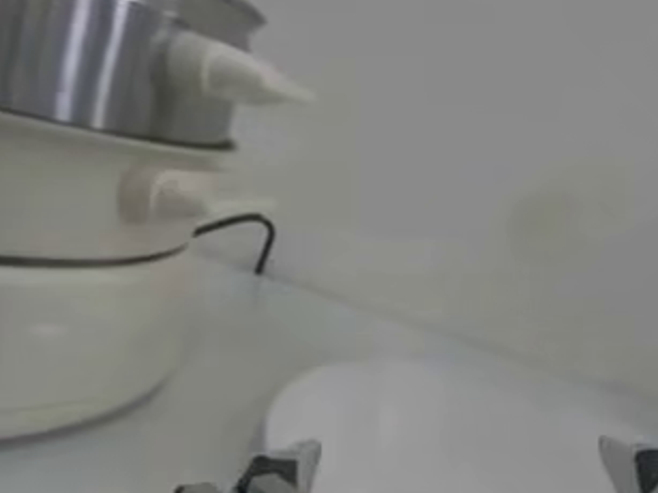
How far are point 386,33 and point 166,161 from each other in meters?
0.413

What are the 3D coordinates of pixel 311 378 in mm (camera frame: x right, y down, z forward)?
(-9, 76, 413)

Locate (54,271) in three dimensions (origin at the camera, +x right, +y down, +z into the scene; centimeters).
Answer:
(-11.4, 1.1, 31.8)

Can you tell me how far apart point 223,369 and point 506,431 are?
19.5 cm

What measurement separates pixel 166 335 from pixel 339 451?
11.2 centimetres

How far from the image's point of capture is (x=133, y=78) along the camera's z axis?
0.312 meters

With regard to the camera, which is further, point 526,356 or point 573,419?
point 526,356

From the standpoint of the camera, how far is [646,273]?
65.8 centimetres

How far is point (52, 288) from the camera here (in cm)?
31.6

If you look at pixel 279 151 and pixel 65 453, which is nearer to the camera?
pixel 65 453

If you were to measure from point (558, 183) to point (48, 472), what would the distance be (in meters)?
0.511

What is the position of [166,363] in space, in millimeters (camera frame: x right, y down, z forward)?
(-87, 64, 400)

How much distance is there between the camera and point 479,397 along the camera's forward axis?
51.7 cm

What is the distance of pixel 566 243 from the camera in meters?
0.671

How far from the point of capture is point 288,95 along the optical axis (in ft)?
1.135

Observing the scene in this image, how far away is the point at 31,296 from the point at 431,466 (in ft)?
0.747

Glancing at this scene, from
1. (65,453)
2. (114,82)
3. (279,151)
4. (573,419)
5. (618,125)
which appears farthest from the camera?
(279,151)

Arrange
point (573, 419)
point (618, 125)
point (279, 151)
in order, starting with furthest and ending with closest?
point (279, 151)
point (618, 125)
point (573, 419)

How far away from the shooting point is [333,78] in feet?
2.307

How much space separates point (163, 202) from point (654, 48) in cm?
51.4

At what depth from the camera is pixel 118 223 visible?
0.330 m

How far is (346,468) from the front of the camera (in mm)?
375

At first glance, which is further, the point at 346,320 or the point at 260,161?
the point at 260,161
